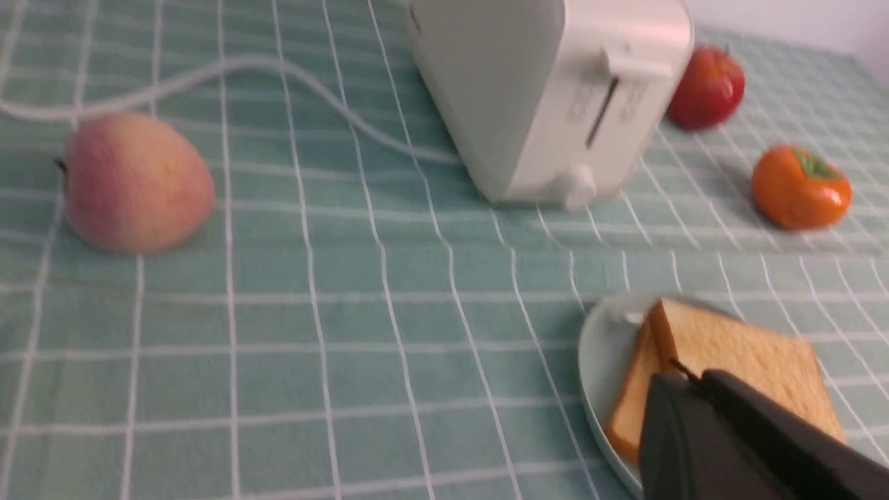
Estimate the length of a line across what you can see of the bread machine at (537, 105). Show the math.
Real size: about 17.8 cm
Edges: (436, 105), (667, 105)
Apparent size = 667 - 436 = 231 px
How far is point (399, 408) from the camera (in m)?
0.349
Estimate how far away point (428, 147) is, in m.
0.503
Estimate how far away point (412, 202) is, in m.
0.459
